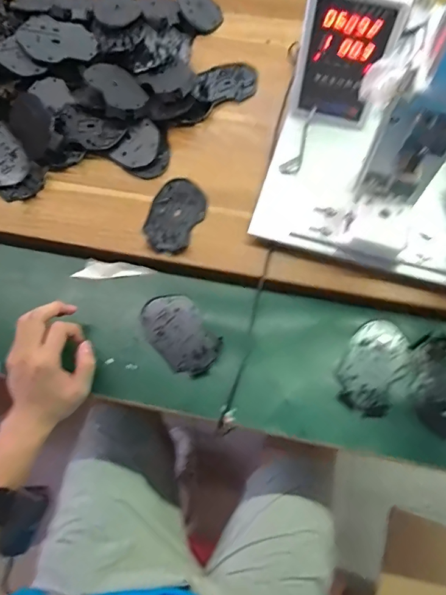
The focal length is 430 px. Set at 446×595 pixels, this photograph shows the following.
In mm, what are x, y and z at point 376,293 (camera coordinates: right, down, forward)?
(194, -5, 546)

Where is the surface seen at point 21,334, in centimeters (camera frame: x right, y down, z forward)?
(-23.0, 4.3, 49.3)

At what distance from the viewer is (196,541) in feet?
3.485

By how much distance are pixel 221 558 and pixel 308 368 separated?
0.329 m

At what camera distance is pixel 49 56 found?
630mm

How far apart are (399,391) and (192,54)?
22.91 inches

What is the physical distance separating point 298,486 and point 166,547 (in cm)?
20.6

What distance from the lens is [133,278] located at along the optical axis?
1.909ft

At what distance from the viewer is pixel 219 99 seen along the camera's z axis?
66.1 cm

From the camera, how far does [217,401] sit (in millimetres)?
520

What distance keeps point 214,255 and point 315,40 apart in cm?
28.4

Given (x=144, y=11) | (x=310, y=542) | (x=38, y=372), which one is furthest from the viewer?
(x=144, y=11)

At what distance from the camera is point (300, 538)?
24.02 inches

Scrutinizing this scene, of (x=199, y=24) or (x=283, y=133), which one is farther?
(x=199, y=24)

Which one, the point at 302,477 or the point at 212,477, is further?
the point at 212,477

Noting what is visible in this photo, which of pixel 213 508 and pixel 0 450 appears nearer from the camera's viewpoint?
pixel 0 450

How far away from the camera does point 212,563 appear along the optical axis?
2.097 ft

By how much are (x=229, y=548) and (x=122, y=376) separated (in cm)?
31.7

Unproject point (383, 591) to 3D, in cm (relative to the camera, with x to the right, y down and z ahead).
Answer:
(27.3, 50.0, 73.4)

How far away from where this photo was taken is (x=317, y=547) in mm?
605

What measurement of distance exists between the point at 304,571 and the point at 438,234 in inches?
19.15

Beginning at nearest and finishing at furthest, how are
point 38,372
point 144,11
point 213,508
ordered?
point 38,372, point 144,11, point 213,508

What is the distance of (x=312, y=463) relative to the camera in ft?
2.113
